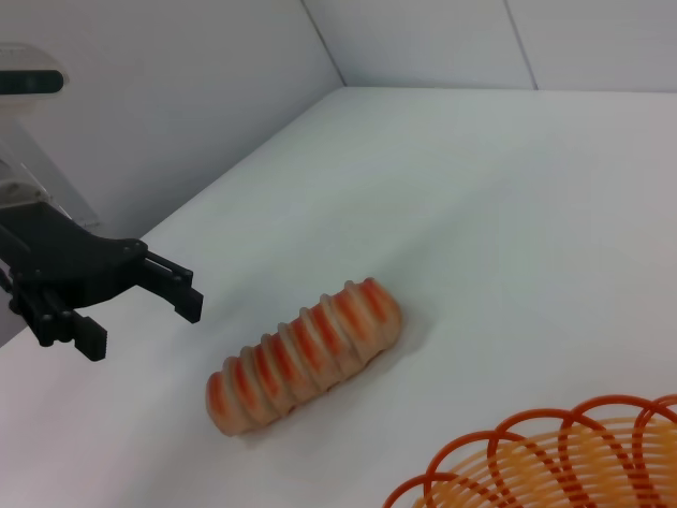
Q: Give me the depth of pixel (x=250, y=295).
Options: 317 mm | 625 mm | 445 mm | 878 mm
A: 625 mm
Q: Compared with pixel (x=501, y=299), is pixel (x=368, y=258) closer to the camera?
Options: Yes | No
A: No
Q: need distance pixel (x=500, y=245) to pixel (x=368, y=258)
Options: 275 mm | 58 mm | 127 mm
A: 127 mm
Q: Straight-line distance, pixel (x=155, y=447) to pixel (x=393, y=134)?
Options: 435 mm | 198 mm
A: 435 mm
Q: Would you say pixel (x=641, y=74) sits under 770 mm away from the camera?
Options: Yes | No
A: Yes
Q: Of the two, pixel (x=155, y=447) and pixel (x=393, y=134), which one is farther back?
Options: pixel (x=155, y=447) | pixel (x=393, y=134)
A: pixel (x=393, y=134)
